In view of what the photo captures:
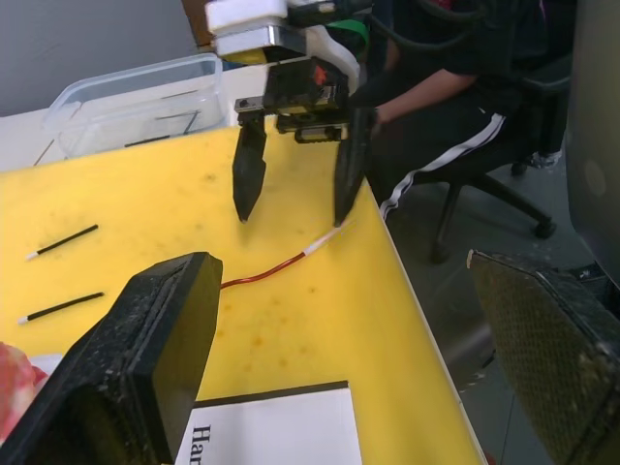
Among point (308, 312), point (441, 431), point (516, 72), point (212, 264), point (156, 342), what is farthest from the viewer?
point (516, 72)

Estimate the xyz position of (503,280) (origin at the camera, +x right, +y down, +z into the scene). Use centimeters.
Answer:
(4.4, 1.1, 8.5)

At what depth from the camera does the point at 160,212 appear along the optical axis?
0.33 metres

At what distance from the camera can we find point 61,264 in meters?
0.30

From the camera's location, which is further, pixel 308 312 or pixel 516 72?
pixel 516 72

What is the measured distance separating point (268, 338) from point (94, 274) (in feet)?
0.50

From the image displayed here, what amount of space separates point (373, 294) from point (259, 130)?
5.55 inches

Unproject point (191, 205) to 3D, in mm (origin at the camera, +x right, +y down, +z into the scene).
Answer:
(-99, -23, 330)

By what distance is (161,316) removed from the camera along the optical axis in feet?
0.21

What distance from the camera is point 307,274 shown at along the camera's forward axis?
0.26m

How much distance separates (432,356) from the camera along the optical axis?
0.20 m

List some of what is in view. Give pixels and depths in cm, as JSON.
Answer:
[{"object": "seated person", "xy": [456, 87], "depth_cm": 91.1}, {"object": "red candle", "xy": [271, 269], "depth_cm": 26.0}]

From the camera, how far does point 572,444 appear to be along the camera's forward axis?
6.4 cm

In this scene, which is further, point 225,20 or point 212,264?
point 225,20

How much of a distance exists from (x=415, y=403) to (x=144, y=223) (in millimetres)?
250

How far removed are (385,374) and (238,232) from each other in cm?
15.3

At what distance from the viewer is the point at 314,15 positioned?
18.4cm

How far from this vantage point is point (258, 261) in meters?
0.27
